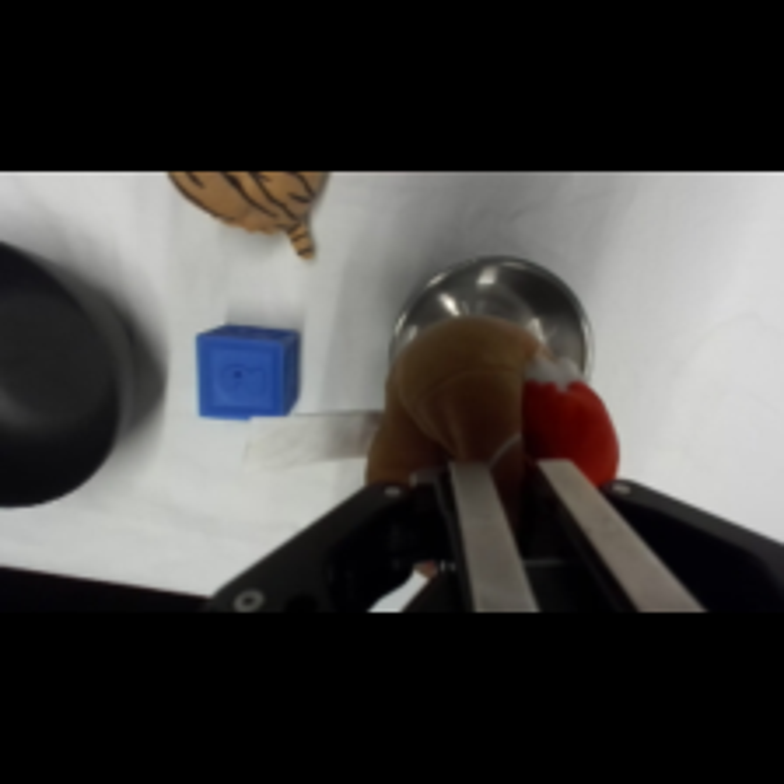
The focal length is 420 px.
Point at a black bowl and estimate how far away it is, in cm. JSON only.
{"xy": [61, 400], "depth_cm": 31.8}
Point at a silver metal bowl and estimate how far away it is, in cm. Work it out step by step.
Pixel: (495, 299)
Opposite edges: (403, 308), (584, 319)
Size in the image = sqrt((584 - 403)^2 + (319 - 308)^2) = 181 px
True size: about 12.4 cm
Distance from the camera = focal length * true size / size in the image = 420 * 12.4 / 181 = 28.8 cm
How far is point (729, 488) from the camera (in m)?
0.355
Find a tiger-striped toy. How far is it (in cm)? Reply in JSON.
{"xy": [257, 197], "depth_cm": 23.3}
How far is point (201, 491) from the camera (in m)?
0.344
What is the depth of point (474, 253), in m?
0.298
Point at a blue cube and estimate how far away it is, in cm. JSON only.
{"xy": [246, 372], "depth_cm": 27.0}
